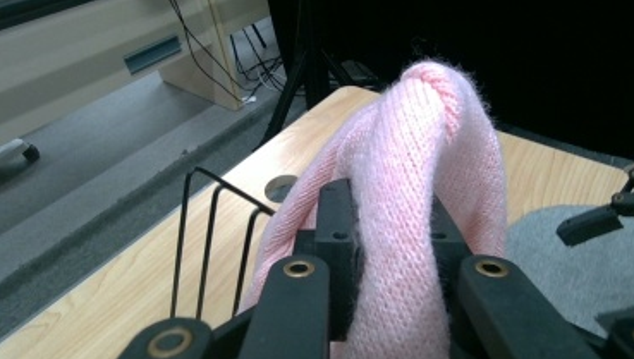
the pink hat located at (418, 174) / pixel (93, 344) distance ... 0.373 m
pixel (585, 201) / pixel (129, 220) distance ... 1.266 m
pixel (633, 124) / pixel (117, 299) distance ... 1.357 m
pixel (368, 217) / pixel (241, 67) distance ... 2.079 m
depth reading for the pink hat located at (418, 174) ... 0.083 m
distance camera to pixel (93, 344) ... 0.341 m
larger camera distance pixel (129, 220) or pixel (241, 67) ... pixel (241, 67)
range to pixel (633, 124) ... 1.058 m
